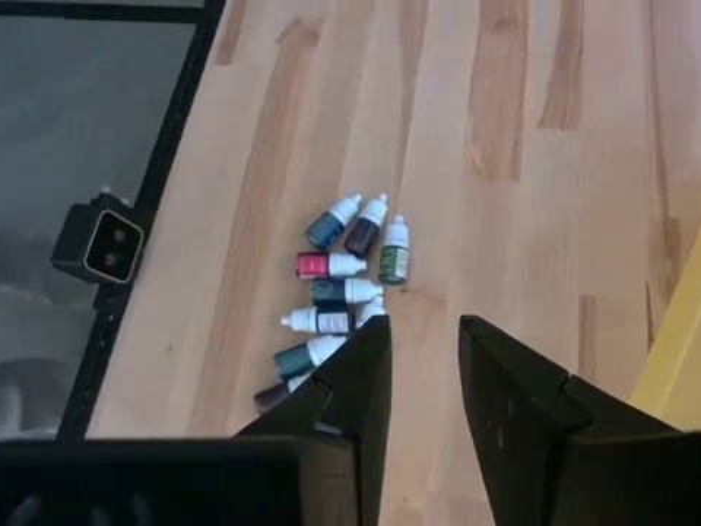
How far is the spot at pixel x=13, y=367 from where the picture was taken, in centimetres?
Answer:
128.8 centimetres
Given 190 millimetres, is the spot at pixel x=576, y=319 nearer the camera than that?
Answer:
no
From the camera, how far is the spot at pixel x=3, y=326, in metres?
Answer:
1.332 metres
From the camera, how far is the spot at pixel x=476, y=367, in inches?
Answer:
3.8 inches
